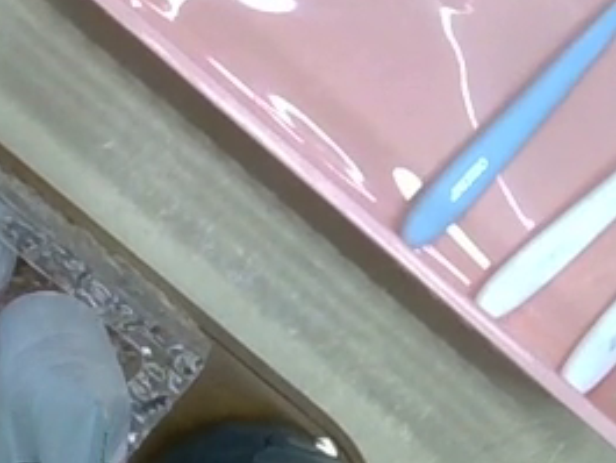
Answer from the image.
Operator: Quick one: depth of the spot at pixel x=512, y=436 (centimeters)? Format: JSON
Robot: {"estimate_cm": 40.2}
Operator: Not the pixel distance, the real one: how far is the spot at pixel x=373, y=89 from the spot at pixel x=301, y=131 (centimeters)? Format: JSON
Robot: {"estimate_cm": 3.0}
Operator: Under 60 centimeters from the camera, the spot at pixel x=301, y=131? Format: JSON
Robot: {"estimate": true}
